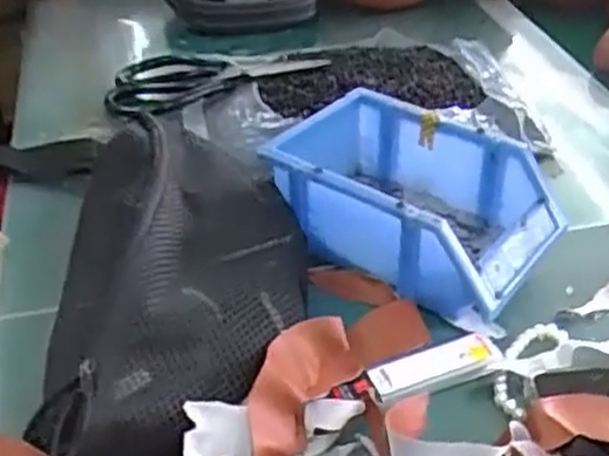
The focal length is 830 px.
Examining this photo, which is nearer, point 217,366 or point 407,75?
point 217,366

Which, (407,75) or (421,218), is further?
(407,75)

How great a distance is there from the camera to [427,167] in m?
0.615

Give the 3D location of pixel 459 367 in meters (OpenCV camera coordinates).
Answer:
(0.091, 0.081, 0.480)

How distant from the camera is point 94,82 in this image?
99.2 centimetres

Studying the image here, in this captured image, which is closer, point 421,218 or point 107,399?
point 107,399

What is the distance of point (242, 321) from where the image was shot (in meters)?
0.471

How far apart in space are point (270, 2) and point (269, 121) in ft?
1.022

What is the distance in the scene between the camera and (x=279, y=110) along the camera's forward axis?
713 mm

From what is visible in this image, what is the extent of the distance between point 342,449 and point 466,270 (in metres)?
0.125

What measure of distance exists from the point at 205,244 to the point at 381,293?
115 millimetres

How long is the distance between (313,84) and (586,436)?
0.420 meters

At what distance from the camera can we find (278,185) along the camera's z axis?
1.833 ft

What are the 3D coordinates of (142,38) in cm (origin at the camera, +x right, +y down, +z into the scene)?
(-18.9, -22.5, 100.7)

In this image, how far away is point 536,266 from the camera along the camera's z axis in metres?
0.542

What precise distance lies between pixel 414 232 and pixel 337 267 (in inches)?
3.26

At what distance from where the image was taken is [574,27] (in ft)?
3.351

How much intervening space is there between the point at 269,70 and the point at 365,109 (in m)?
0.179

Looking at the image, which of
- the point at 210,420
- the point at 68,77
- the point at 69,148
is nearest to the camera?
the point at 210,420

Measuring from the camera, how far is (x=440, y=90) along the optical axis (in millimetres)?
745

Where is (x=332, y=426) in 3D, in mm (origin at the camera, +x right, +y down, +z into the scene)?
(16, 104, 442)

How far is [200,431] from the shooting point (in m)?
0.424

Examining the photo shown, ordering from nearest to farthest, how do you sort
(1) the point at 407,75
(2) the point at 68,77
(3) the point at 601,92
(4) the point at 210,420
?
1. (4) the point at 210,420
2. (1) the point at 407,75
3. (3) the point at 601,92
4. (2) the point at 68,77
